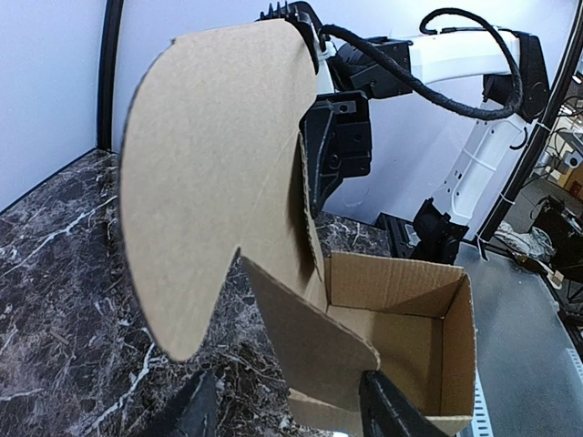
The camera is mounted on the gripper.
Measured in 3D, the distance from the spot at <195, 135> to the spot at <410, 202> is 72.2cm.
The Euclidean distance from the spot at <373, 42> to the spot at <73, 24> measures 58.0cm.
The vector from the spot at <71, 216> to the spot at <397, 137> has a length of 65.5cm.
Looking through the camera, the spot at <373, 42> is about 29.1cm away.
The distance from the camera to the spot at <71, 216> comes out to 44.7cm.
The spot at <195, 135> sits 6.3cm from the camera.
